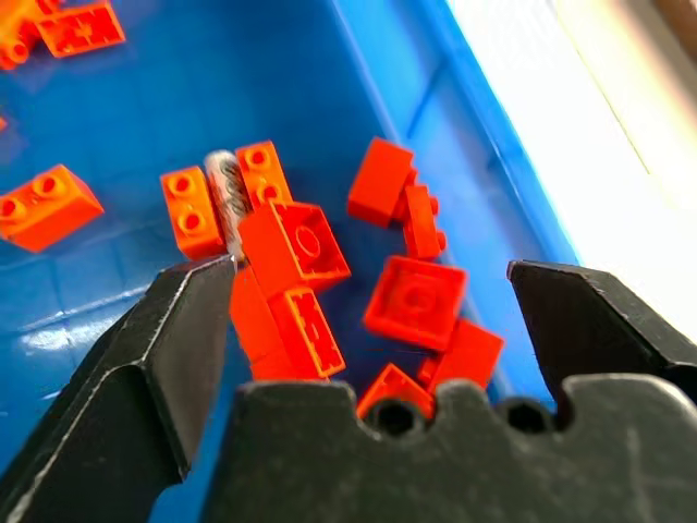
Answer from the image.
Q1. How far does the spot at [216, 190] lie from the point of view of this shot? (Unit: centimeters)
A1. 16.3

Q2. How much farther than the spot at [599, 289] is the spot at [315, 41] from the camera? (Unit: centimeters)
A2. 12.9

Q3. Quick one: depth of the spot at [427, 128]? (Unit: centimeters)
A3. 17.9

